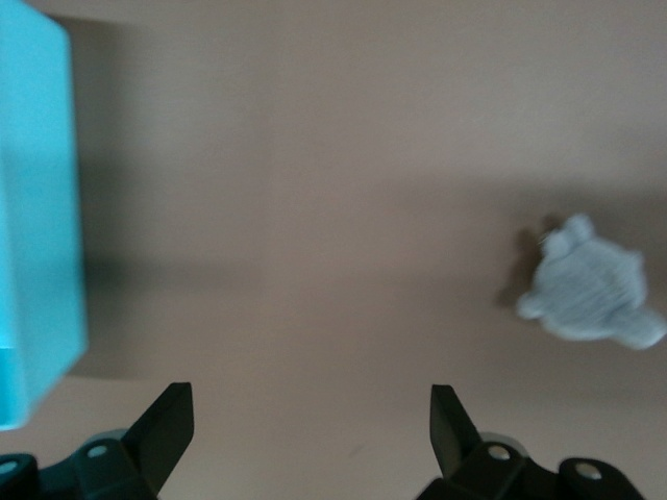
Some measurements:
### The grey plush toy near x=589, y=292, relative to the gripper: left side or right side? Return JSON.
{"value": "right"}

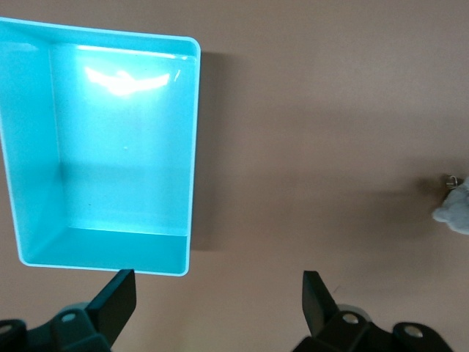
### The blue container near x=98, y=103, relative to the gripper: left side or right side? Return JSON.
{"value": "left"}

